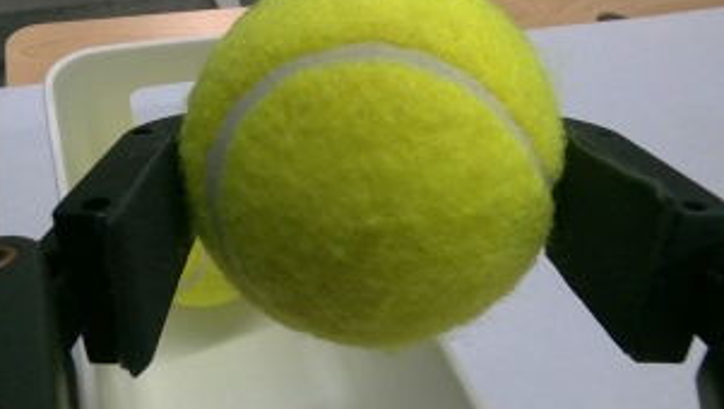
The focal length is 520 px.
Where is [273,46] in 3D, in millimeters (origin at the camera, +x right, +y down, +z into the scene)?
(-14, -24, 78)

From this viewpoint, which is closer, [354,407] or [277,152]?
[277,152]

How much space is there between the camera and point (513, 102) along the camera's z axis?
3.21 inches

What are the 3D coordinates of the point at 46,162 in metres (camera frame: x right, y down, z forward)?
(-0.177, -0.024, 0.280)

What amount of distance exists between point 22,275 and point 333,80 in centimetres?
4.9

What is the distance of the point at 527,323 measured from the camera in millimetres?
270

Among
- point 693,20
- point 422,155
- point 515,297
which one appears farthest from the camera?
point 693,20

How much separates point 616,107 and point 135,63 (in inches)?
13.78

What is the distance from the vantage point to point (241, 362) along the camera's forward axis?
0.755 ft

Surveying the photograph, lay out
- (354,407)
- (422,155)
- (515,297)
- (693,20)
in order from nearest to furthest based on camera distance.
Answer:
1. (422,155)
2. (354,407)
3. (515,297)
4. (693,20)

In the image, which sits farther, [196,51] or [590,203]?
[196,51]

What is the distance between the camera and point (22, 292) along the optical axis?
6.1cm

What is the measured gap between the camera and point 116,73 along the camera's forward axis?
0.703 ft

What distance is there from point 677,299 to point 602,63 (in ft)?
1.378

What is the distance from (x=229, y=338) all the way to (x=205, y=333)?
1.1cm

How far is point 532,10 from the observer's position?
53.0 centimetres

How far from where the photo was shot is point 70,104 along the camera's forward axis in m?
0.202

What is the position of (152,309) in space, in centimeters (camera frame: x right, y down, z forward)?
(-3.4, 1.7, 8.1)

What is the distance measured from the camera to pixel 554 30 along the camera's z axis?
47.1cm

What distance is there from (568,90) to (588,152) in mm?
353

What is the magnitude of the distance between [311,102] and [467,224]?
0.030 meters

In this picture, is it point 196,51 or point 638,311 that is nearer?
point 638,311

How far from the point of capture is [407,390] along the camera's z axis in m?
0.173
